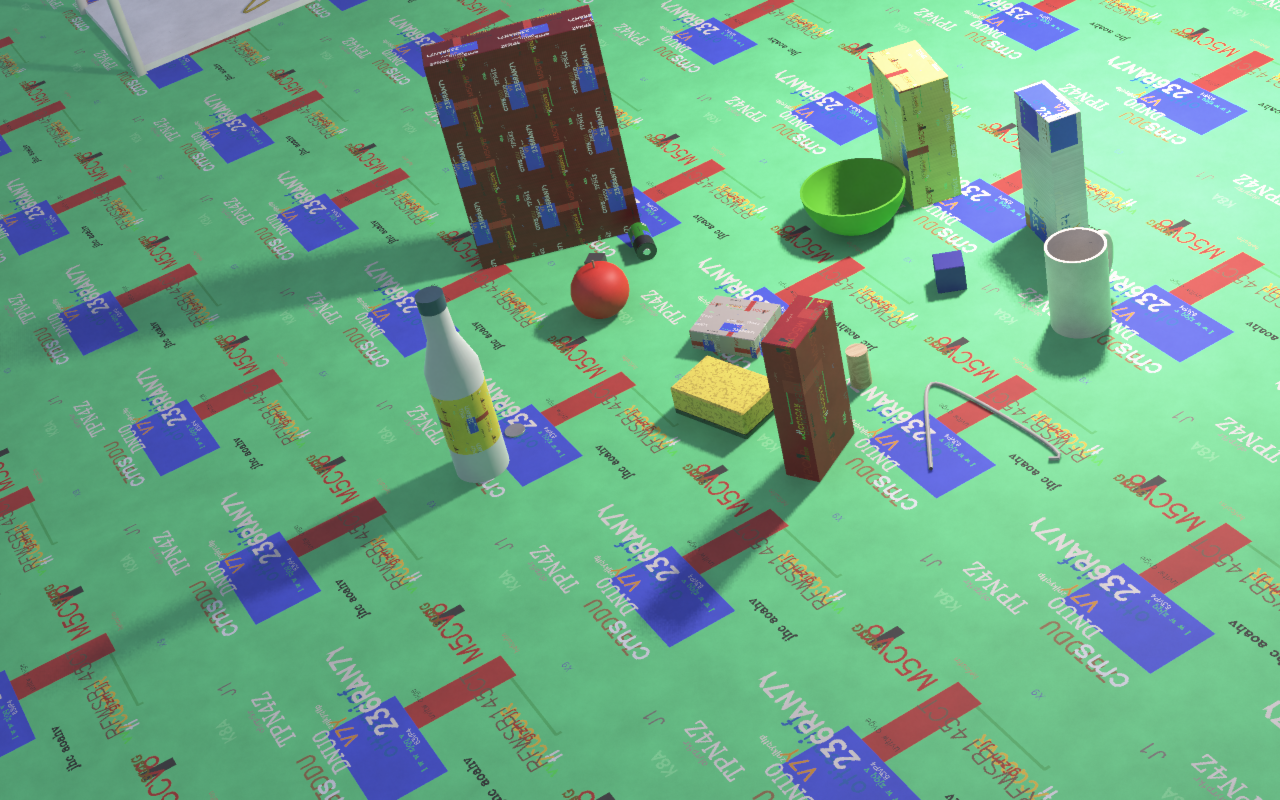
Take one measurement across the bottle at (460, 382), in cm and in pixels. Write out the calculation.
Real span ≈ 5.9 cm
Endpoints: (430, 392), (483, 375)
Apparent span = √((483 - 430)² + (392 - 375)²) = 56 px
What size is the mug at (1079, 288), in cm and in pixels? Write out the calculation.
Real span ≈ 11.9 cm
Endpoints: (1079, 228), (1079, 338)
Apparent span = 338 - 228 = 110 px
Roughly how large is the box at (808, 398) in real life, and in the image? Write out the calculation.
Real span ≈ 19.0 cm
Endpoints: (793, 302), (822, 478)
Apparent span = √((822 - 793)² + (478 - 302)²) = 178 px
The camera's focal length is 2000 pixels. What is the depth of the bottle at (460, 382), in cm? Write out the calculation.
Distance = focal length · real span / apparent span = 2000 · 5.9 / 56 = 210.7 cm
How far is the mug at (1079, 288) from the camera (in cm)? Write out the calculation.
Distance = focal length · real span / apparent span = 2000 · 11.9 / 110 = 216.4 cm
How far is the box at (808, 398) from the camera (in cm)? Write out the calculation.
Distance = focal length · real span / apparent span = 2000 · 19.0 / 178 = 213.5 cm
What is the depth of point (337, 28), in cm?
313.7
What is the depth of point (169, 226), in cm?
274.5
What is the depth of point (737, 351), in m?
2.25
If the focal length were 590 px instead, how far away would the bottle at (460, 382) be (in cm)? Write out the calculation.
Distance = focal length · real span / apparent span = 590 · 5.9 / 56 = 62.2 cm
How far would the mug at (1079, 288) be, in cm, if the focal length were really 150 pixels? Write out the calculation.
Distance = focal length · real span / apparent span = 150 · 11.9 / 110 = 16.2 cm
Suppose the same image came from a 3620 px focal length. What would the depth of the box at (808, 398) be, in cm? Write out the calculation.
Distance = focal length · real span / apparent span = 3620 · 19.0 / 178 = 386.4 cm
